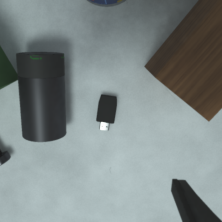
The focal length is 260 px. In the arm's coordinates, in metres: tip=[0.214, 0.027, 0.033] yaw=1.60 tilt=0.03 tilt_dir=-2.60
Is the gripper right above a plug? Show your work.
Plug: at (106, 111)
Spot straight below the gripper: (98, 116)
Offset right in the picture ~ 0.006 m
Offset up in the picture ~ 0.004 m
Picture right, in the arm's axes = (cos(yaw), sin(yaw)) = (cos(1.60), sin(1.60)) = (-0.029, 1.000)
Picture up, in the arm's axes = (-sin(yaw), cos(yaw)) = (-1.000, -0.029)
Move = offset right * picture right + offset up * picture up = 0.006 * (-0.029, 1.000) + 0.004 * (-1.000, -0.029) = (-0.004, 0.006) m
Goal = tip + move = (0.214, 0.027) + (-0.004, 0.006) = (0.210, 0.033) m
Length of the move = sqrt((-0.004)**2 + 0.006**2) = 0.007 m
Lined up (within 0.02 m)? 0.007 < 0.02, so yes
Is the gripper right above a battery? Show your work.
Battery: at (42, 95)
Spot straight below the gripper: (98, 116)
Offset right in the picture ~ -0.036 m
Offset up in the picture ~ 0.021 m
Picture right, in the arm's axes = (cos(yaw), sin(yaw)) = (cos(1.60), sin(1.60)) = (-0.029, 1.000)
Picture up, in the arm's axes = (-sin(yaw), cos(yaw)) = (-1.000, -0.029)
Move = offset right * picture right + offset up * picture up = -0.036 * (-0.029, 1.000) + 0.021 * (-1.000, -0.029) = (-0.020, -0.037) m
Goal = tip + move = (0.214, 0.027) + (-0.020, -0.037) = (0.194, -0.010) m
Length of the move = sqrt((-0.020)**2 + (-0.037)**2) = 0.042 m
Lined up (within 0.02 m)? 0.042 >= 0.02, so no
